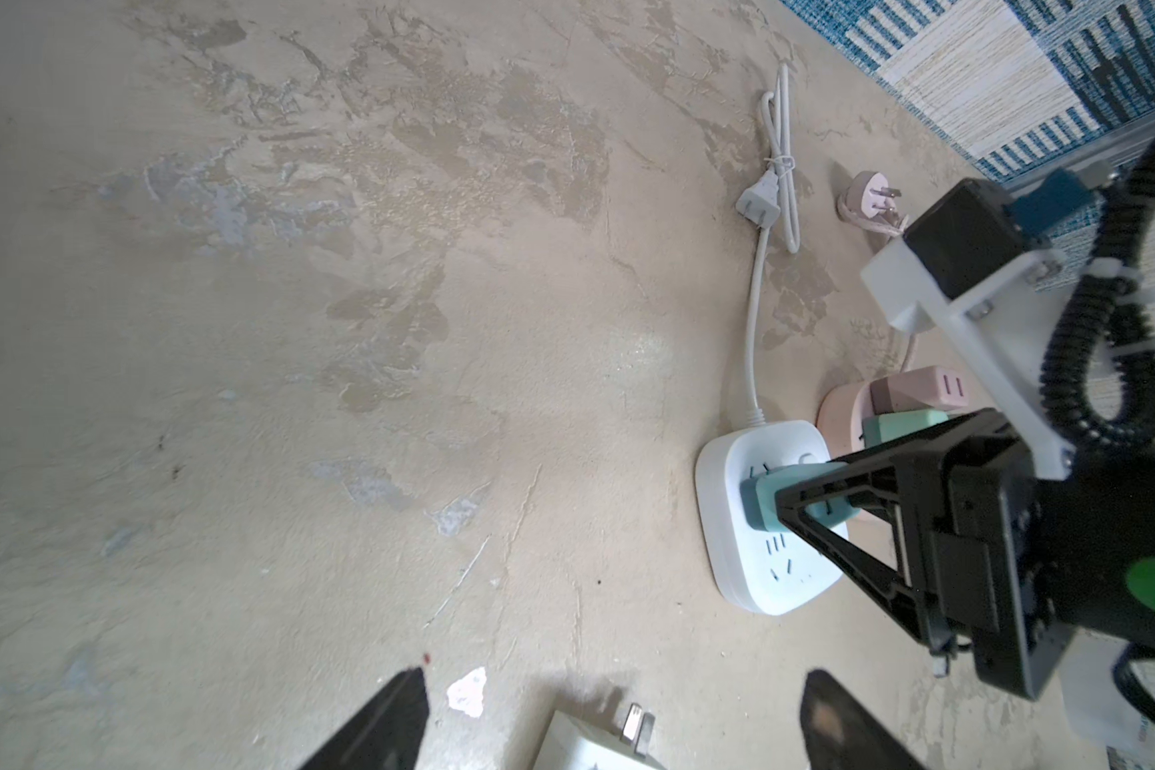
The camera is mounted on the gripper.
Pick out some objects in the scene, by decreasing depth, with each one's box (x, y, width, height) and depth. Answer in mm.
white power plug: [735, 169, 46, 59], 340 mm
pink plug adapter: [869, 366, 101, 48], 298 mm
white power strip: [695, 420, 146, 195], 247 mm

